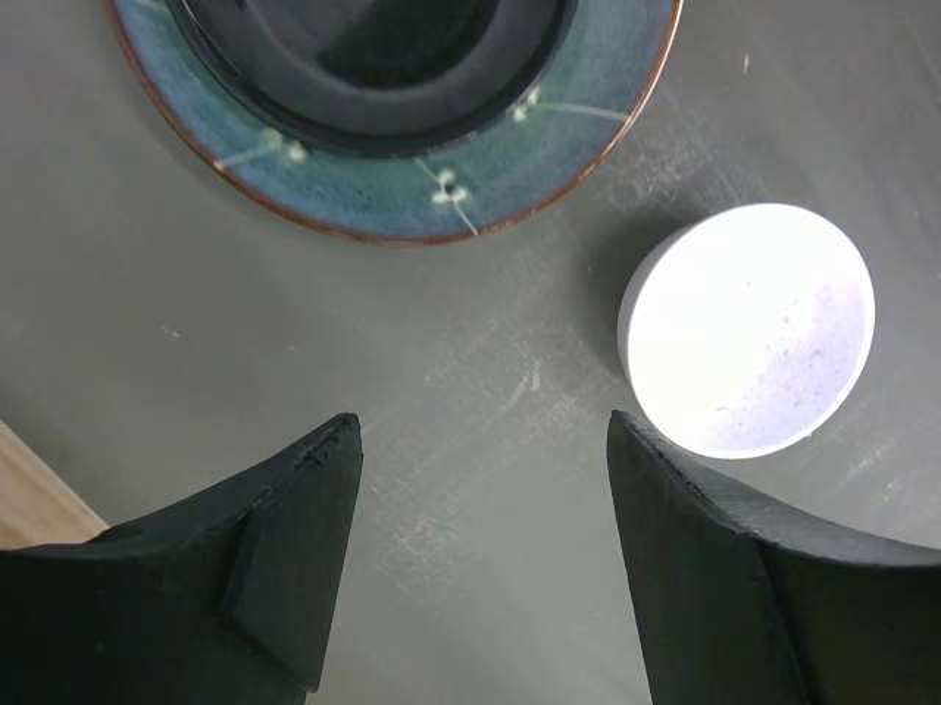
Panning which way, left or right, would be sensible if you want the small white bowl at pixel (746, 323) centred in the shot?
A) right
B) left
A
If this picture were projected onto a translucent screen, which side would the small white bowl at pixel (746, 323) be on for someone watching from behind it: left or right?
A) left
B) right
A
